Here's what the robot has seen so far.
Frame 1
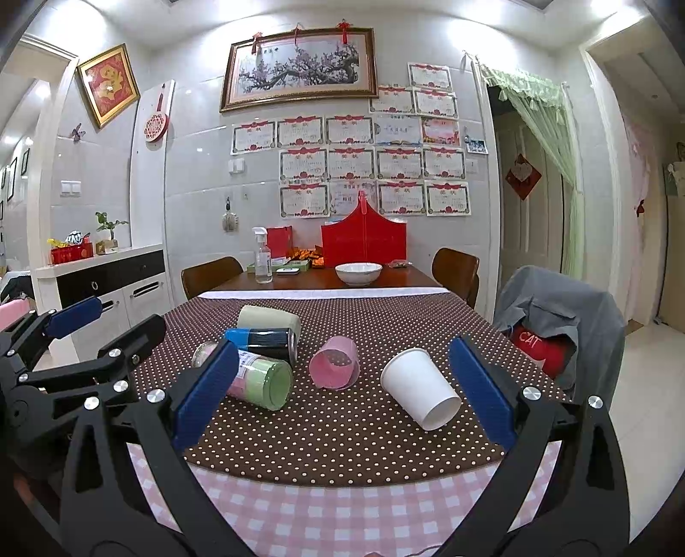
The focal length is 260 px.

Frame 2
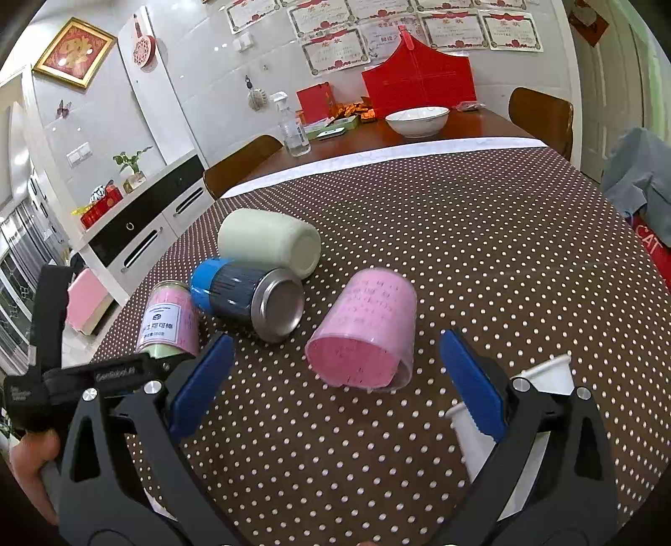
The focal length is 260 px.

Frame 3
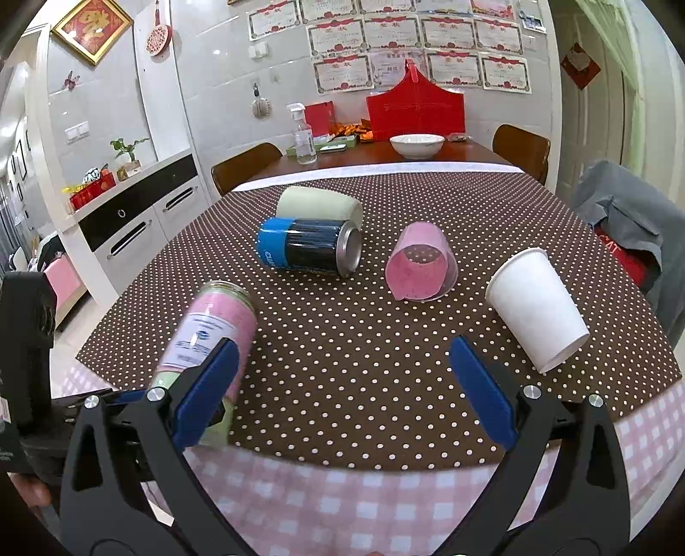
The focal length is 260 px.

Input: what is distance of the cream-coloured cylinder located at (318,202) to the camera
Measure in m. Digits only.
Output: 0.338
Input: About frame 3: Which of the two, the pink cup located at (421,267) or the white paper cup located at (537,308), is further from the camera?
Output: pink cup
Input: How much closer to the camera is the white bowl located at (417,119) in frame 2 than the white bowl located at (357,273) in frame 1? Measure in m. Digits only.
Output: 0.369
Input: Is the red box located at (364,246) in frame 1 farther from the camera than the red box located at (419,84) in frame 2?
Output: yes
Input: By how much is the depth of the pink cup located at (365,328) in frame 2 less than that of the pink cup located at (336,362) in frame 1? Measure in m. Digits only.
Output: 0.205
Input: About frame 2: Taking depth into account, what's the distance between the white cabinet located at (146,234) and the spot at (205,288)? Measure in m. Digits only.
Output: 1.164
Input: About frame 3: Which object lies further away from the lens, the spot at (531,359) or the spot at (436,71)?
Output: spot at (436,71)
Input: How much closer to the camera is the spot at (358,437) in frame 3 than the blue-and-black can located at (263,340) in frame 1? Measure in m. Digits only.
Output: 0.217
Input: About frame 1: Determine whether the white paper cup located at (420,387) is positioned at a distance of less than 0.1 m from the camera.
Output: no
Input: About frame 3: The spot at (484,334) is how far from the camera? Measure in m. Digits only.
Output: 0.207
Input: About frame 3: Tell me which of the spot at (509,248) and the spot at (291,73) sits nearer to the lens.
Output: spot at (509,248)
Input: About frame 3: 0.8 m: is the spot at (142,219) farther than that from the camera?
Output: yes
